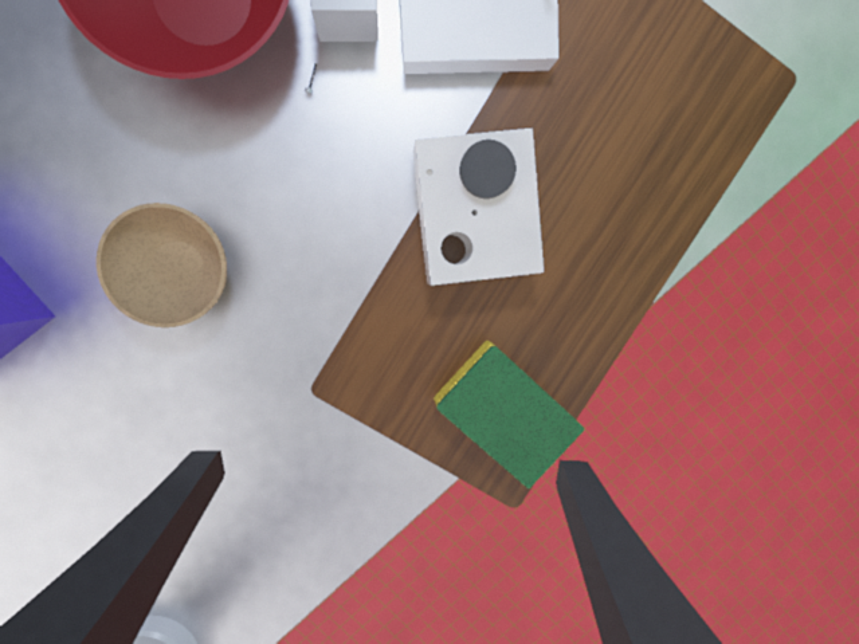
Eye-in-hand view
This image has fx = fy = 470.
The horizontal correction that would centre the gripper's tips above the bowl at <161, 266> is 0.187 meters.
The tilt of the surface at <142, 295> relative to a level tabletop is 41 degrees.
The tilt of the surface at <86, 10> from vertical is 33 degrees.
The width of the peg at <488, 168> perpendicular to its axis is 0.044 meters.
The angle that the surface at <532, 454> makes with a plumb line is 90 degrees.
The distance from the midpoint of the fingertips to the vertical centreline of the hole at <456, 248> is 0.084 meters.
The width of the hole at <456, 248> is 0.027 meters.
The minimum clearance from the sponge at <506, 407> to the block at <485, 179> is 0.058 meters.
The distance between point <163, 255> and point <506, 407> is 0.319 meters.
